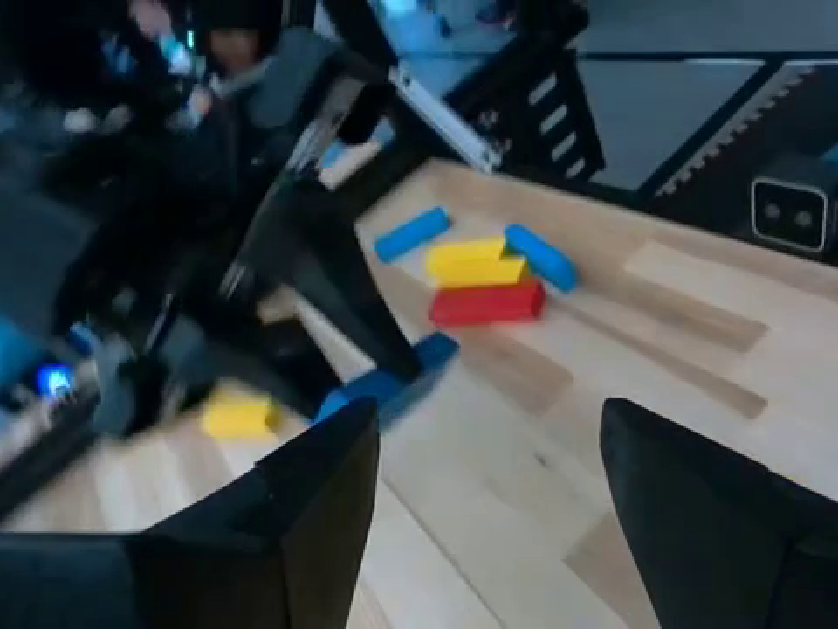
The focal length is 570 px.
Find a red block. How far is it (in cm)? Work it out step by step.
Location: (480, 304)
Endpoints: (429, 307), (544, 298)
Size in pixels = √((544 − 429)² + (307 − 298)²) = 115 px
Real size ≈ 9.2 cm
Distance = focal length × real size ÷ size in pixels = 570 × 9.2 ÷ 115 = 45.6 cm
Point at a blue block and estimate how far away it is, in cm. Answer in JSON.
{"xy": [550, 264], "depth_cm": 40.6}
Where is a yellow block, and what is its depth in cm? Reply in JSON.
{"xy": [505, 271], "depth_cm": 43.6}
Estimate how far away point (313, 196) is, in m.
0.20
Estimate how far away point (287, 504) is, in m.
0.06
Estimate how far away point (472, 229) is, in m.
0.53
